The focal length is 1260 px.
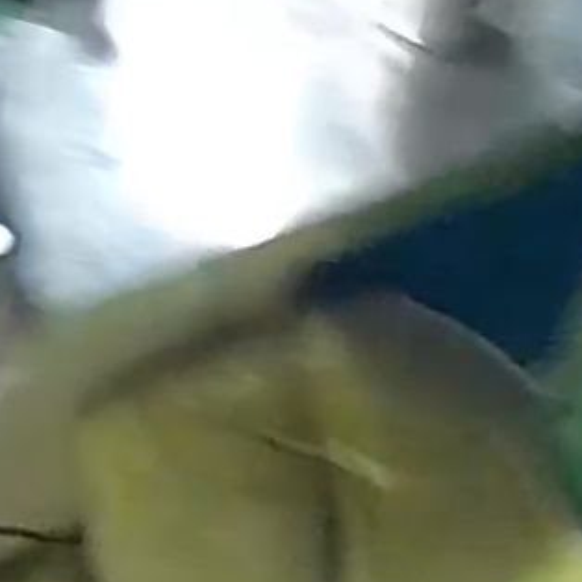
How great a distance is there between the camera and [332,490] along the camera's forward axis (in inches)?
35.37

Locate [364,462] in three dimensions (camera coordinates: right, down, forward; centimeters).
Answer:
(5.2, 12.3, 90.3)

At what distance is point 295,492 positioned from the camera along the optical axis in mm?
906

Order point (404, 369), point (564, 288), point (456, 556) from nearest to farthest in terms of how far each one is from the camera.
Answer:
point (456, 556) < point (404, 369) < point (564, 288)

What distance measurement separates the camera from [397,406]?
92.5 centimetres

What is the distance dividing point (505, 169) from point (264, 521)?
0.298 metres

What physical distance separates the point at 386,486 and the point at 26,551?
14.14 inches

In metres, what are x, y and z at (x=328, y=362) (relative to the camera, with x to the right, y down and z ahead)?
(0.029, 0.054, 0.954)

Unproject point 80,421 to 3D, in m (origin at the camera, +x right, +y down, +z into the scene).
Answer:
(-0.161, 0.100, 0.953)

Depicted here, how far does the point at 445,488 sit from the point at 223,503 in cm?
16.0

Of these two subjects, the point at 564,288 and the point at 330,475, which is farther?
the point at 564,288

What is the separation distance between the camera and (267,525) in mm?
893

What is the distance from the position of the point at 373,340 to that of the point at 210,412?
13.6cm

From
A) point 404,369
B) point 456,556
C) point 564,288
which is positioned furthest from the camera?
point 564,288

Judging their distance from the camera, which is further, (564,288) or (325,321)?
(564,288)

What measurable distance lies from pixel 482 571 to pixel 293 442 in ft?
0.551

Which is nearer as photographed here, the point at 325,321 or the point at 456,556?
the point at 456,556

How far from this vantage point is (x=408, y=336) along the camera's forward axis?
966 millimetres

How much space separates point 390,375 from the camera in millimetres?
942

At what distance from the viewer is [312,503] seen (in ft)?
2.944

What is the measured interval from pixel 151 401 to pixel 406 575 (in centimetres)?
24.2

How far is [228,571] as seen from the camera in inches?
34.51

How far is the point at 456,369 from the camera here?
3.136 feet
